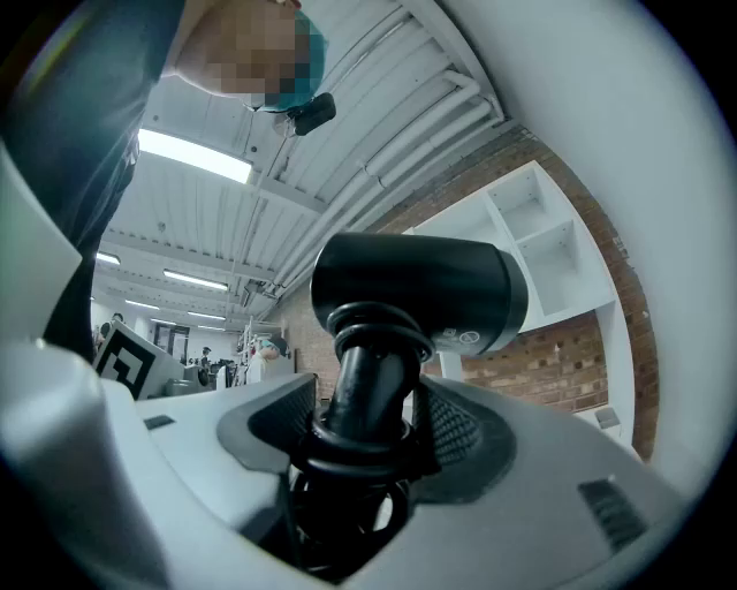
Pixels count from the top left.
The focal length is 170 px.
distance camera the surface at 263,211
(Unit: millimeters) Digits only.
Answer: 1876
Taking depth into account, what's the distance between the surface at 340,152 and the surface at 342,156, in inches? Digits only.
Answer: 1.6
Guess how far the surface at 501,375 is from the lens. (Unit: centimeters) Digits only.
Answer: 71.3
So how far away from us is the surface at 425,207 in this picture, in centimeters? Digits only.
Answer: 129.4
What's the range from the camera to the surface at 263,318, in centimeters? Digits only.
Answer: 448.9
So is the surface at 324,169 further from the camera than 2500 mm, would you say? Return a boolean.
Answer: False
